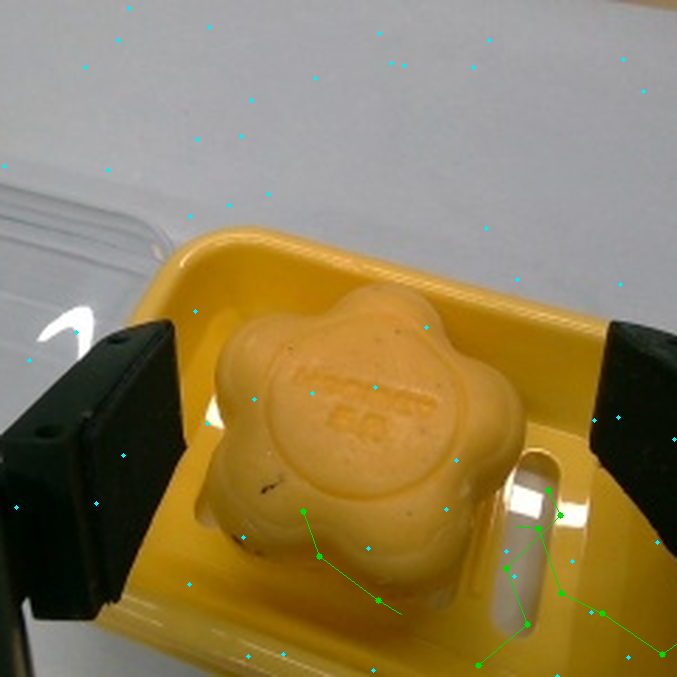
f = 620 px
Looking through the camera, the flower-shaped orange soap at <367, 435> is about 4.4 inches away.
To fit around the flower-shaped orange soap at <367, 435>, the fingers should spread 2.3 inches.
